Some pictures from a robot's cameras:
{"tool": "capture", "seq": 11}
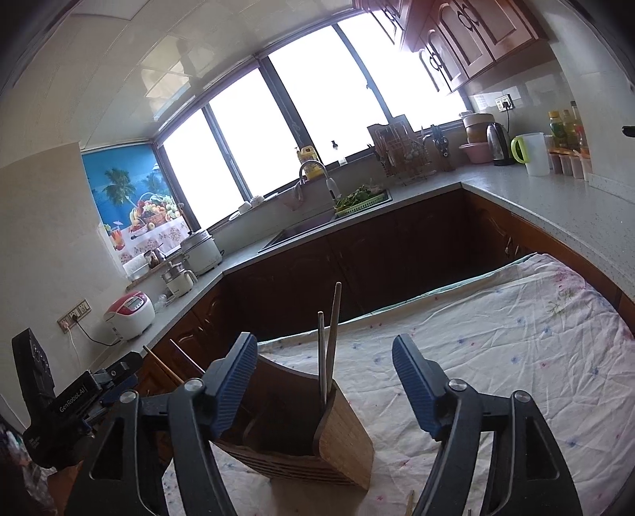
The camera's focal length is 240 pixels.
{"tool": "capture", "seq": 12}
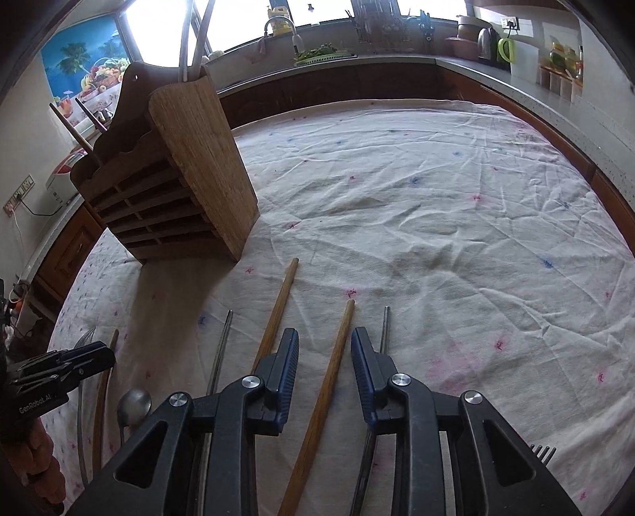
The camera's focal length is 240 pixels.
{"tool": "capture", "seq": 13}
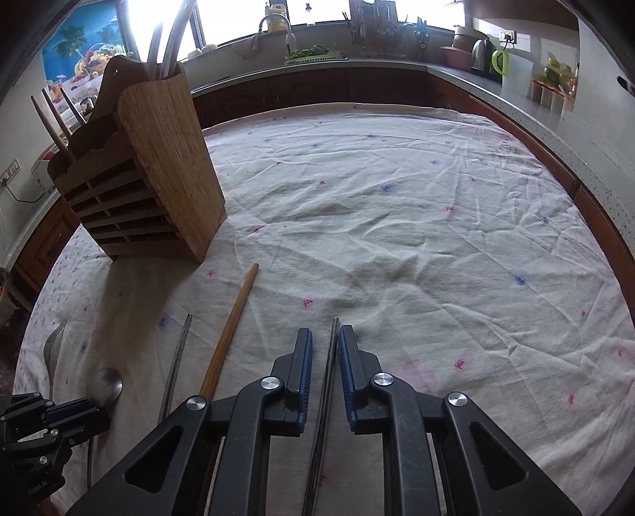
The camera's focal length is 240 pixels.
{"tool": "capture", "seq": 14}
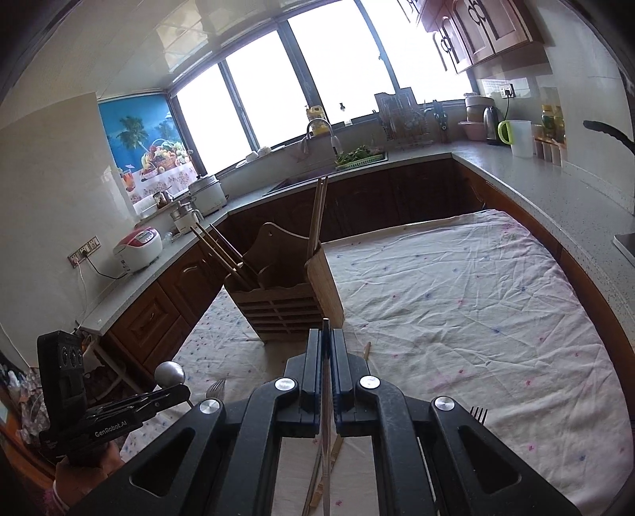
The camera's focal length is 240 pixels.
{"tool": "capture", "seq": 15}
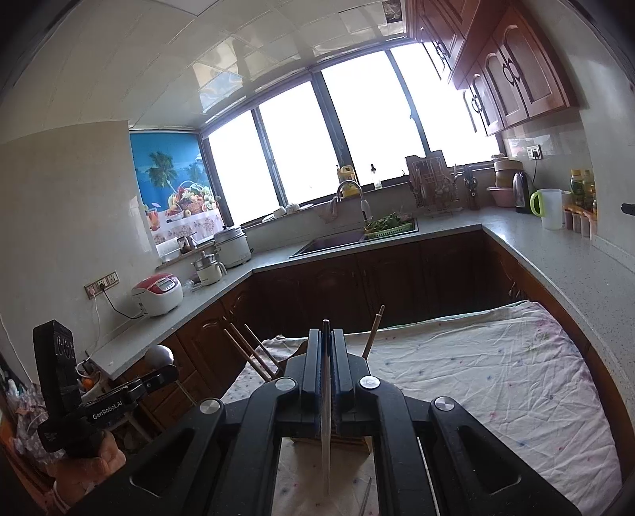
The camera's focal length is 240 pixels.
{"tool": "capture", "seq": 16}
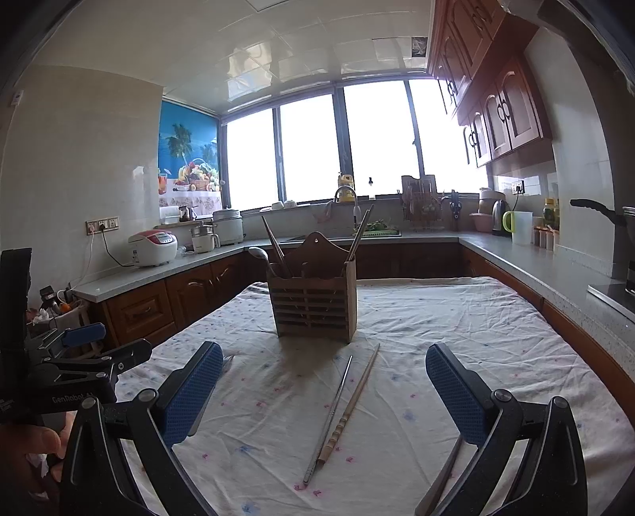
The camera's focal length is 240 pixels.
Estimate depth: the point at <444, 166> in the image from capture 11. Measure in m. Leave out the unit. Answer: 1.25
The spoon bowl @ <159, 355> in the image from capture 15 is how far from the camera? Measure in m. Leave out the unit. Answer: 0.21
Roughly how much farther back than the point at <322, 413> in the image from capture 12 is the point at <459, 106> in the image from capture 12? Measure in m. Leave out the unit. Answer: 0.19
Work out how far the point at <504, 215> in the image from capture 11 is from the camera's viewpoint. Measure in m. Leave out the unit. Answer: 0.60
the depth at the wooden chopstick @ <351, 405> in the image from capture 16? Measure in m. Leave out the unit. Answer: 0.26
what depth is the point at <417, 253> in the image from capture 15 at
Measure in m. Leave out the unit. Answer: 1.21
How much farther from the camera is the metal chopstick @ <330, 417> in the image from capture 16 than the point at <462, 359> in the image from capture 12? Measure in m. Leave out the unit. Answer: 0.14
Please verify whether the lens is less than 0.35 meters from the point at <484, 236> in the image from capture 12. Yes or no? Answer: Yes
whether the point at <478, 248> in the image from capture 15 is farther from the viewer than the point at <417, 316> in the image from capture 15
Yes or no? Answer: No
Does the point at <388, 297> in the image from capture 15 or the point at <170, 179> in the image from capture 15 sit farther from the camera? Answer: point at <170, 179> in the image from capture 15
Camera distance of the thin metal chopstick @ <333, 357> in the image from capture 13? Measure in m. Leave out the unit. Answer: 0.12
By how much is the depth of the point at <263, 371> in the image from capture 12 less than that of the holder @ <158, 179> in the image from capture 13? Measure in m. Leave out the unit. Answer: 0.03
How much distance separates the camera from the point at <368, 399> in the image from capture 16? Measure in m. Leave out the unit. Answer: 0.26
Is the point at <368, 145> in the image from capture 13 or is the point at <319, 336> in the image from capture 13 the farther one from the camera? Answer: point at <368, 145> in the image from capture 13
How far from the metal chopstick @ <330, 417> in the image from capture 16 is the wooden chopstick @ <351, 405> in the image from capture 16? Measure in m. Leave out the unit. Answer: 0.03
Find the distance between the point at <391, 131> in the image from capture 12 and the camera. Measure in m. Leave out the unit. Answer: 0.27
